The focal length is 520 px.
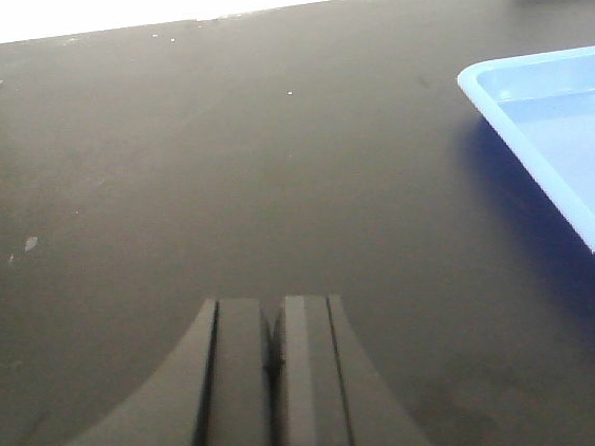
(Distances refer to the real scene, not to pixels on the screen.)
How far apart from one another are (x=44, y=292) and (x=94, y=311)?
1.67 inches

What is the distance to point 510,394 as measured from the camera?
237 millimetres

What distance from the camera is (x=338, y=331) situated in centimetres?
9.8

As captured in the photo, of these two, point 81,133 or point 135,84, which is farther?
point 135,84

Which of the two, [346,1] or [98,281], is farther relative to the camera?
[346,1]

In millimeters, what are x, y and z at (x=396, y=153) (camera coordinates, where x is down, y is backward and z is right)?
(-53, -398, 76)

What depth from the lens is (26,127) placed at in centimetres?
50.7

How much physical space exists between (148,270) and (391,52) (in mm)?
369

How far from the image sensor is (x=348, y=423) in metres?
0.076

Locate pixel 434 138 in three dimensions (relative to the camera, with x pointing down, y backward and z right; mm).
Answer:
(-66, -408, 107)

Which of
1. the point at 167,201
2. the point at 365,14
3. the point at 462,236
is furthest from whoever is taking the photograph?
the point at 365,14

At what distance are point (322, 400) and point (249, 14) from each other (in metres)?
0.715

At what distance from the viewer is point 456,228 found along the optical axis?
0.325 m

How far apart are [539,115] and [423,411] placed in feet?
0.914

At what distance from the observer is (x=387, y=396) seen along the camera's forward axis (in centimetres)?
8.3

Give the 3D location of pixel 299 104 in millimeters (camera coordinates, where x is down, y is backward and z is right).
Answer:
(-112, -484, 2)

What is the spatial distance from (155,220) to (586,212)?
263 millimetres

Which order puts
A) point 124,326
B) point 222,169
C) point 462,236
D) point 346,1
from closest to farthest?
point 124,326 < point 462,236 < point 222,169 < point 346,1

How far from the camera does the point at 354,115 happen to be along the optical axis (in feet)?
1.491

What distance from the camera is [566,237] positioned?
1.013 feet

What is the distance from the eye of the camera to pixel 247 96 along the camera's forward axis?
509 millimetres

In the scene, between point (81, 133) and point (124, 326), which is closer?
point (124, 326)

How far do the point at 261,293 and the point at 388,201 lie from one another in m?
0.112
